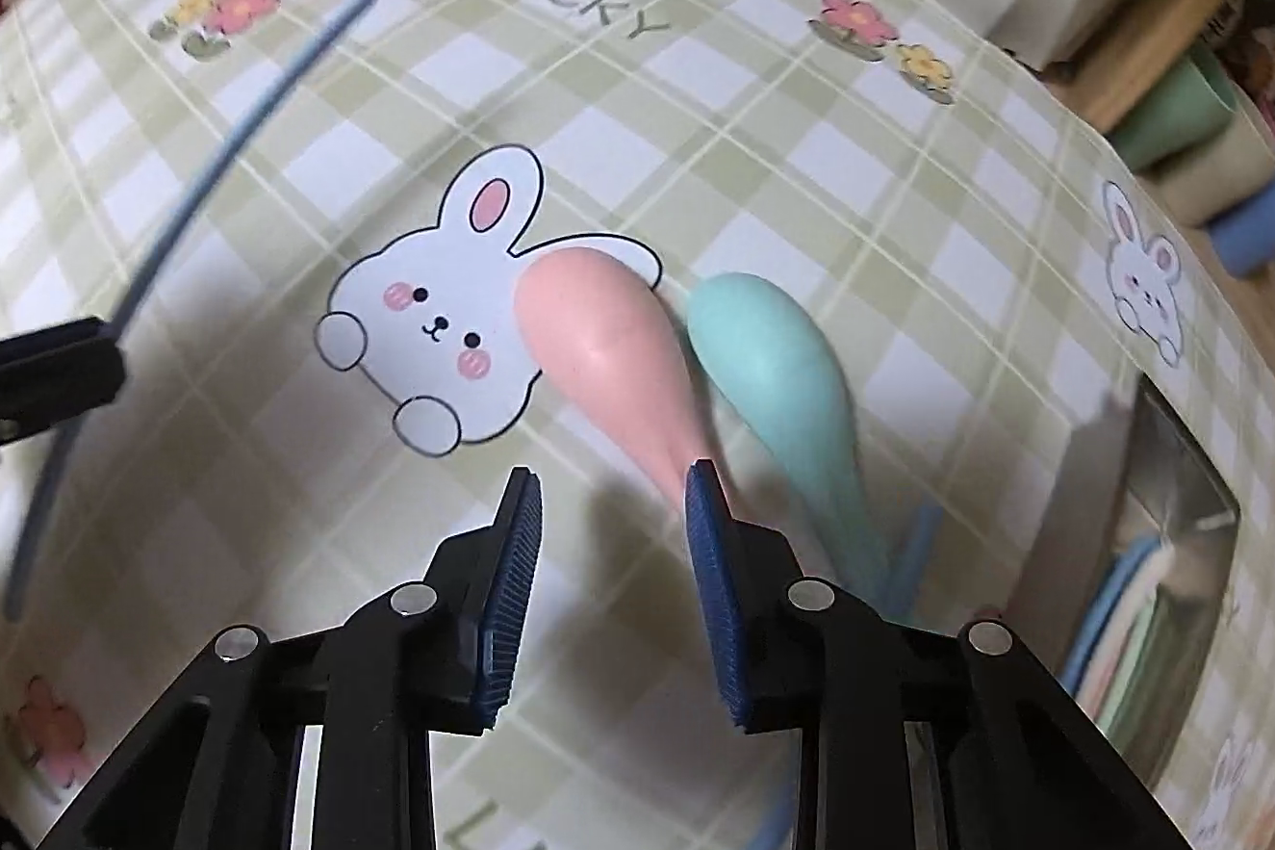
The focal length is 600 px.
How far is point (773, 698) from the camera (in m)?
0.065
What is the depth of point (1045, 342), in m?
0.187
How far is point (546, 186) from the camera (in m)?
0.187
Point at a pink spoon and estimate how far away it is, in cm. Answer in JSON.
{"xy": [596, 328], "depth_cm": 15.6}
